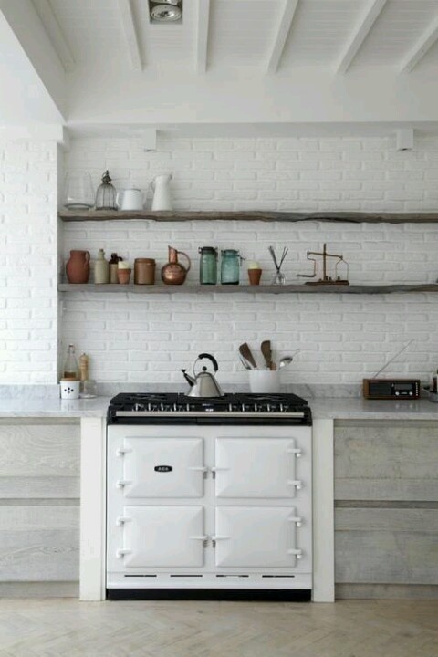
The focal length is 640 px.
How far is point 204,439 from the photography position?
10.5 feet

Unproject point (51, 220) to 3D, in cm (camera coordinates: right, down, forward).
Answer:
(-100, -65, 385)

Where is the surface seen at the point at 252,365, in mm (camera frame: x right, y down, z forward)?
(200, 222, 3848)

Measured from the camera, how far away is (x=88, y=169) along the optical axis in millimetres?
3998

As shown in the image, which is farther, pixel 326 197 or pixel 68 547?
pixel 326 197

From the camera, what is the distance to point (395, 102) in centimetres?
374

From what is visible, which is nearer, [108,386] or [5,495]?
[5,495]

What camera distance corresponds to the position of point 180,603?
3139 millimetres

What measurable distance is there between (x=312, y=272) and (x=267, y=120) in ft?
3.10

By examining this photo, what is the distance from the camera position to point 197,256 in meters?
4.00

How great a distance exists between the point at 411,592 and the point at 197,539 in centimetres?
112

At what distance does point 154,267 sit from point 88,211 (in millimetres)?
514

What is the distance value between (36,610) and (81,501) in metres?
0.54

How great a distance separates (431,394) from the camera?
12.3 feet

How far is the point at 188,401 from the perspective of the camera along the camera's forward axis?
3311 mm

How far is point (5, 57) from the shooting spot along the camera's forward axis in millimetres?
2936

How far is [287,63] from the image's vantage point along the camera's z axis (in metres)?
3.68

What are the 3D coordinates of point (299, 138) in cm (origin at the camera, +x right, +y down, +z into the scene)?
(50, -119, 400)

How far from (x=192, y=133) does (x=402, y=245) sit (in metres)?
1.47

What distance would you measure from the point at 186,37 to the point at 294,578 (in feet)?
9.29

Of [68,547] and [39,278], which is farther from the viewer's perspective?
[39,278]
